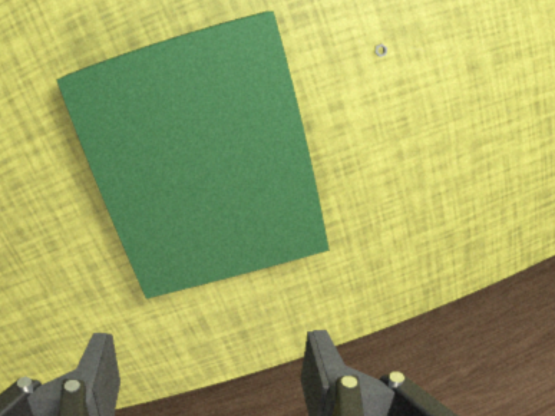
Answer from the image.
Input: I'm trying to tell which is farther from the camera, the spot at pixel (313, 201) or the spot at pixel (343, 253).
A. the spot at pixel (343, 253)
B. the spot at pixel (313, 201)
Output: A.
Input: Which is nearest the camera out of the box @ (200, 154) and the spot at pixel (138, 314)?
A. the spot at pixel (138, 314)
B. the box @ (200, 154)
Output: B.
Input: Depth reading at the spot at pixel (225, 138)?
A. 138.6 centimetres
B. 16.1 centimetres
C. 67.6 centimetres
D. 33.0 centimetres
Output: D.
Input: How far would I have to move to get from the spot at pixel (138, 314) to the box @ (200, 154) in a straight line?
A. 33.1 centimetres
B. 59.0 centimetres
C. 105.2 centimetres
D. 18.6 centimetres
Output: D.
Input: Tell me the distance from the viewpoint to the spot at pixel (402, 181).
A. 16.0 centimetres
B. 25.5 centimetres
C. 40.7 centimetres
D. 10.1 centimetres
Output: C.
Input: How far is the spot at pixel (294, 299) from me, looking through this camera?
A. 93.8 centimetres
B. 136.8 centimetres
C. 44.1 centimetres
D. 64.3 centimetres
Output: C.
